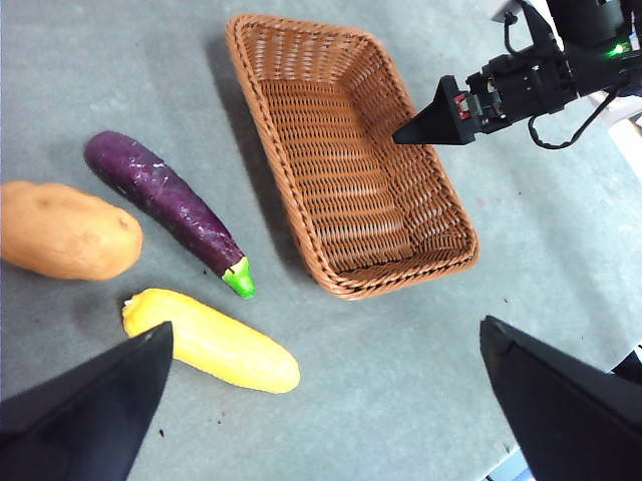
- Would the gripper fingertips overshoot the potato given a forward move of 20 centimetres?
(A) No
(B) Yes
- (B)
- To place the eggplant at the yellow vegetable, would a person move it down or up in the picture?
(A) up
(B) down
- (B)
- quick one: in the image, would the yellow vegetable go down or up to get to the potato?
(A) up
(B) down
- (A)
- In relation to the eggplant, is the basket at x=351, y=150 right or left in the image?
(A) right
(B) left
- (A)
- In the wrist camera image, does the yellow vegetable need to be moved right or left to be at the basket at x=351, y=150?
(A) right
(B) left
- (A)
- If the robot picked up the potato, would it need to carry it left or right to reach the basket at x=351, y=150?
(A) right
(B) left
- (A)
